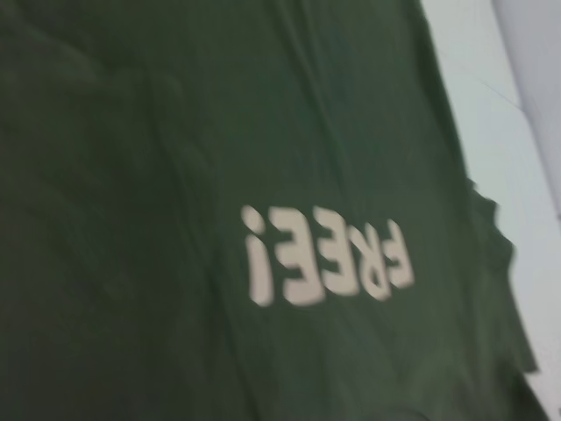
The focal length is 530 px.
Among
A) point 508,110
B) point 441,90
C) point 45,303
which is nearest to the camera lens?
point 45,303

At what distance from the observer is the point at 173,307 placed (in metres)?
0.21

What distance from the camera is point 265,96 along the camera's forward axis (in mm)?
312

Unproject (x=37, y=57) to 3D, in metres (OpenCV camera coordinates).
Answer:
(-0.087, -0.058, 0.198)

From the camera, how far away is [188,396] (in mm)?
207

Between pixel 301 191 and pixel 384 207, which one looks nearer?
pixel 301 191

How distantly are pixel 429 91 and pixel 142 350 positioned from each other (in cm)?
41.8

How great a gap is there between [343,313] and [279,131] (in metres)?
0.11

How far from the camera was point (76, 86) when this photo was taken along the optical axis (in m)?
0.21

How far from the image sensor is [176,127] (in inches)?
9.75

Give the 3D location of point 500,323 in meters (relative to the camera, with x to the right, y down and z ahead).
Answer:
(0.200, 0.097, 0.477)

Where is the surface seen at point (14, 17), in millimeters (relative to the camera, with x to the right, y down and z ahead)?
(-94, -71, 194)

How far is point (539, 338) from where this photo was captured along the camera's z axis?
0.57m

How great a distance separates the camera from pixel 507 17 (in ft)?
2.84

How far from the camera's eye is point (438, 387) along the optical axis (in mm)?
364

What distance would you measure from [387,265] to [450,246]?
0.365 feet

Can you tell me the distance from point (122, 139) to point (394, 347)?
8.47 inches

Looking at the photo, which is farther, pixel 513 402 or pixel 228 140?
pixel 513 402

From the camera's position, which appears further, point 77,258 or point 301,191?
point 301,191

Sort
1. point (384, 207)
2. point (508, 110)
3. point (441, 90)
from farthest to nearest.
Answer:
point (508, 110)
point (441, 90)
point (384, 207)

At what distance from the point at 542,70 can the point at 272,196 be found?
711mm

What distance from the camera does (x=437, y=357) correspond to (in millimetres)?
377

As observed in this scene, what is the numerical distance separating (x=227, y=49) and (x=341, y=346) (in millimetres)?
176
